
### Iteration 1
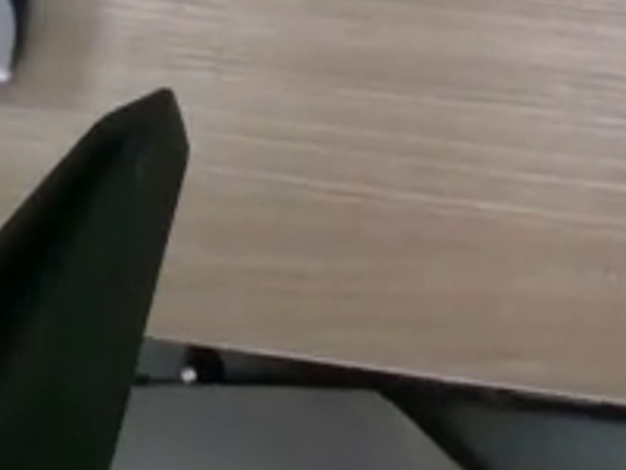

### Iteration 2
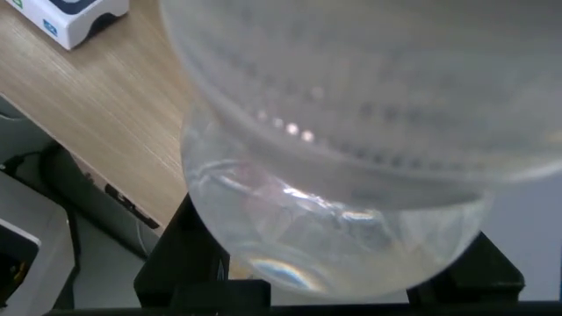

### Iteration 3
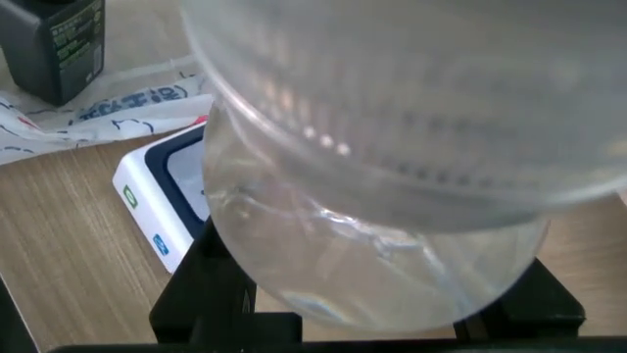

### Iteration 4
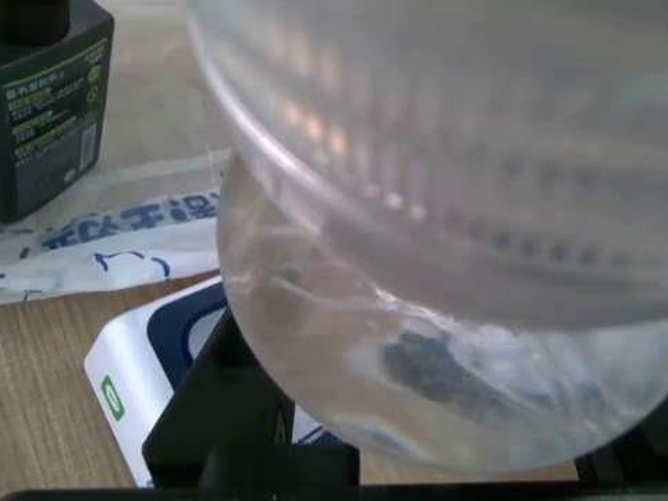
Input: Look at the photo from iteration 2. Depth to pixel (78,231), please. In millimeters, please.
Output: Roughly 931 millimetres from the viewpoint.
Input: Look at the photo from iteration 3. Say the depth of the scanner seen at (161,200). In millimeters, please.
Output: The scanner seen at (161,200) sits about 238 millimetres away.
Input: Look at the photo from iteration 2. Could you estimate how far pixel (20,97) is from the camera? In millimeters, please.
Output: About 347 millimetres from the camera.
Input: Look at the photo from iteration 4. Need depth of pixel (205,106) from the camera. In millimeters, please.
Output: Looks like 326 millimetres.
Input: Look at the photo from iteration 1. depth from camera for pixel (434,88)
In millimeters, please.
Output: I'd estimate 385 millimetres.
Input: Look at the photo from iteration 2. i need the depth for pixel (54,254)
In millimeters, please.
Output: That's 786 millimetres.
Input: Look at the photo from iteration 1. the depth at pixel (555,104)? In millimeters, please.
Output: That's 371 millimetres.
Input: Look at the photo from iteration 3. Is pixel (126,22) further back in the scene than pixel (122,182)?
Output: Yep.
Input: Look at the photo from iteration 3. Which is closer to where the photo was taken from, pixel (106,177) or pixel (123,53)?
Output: Pixel (106,177), it seems.
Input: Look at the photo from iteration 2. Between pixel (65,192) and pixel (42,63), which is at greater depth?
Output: Looks like pixel (65,192).
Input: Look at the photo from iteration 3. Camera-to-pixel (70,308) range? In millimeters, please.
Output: Around 228 millimetres.
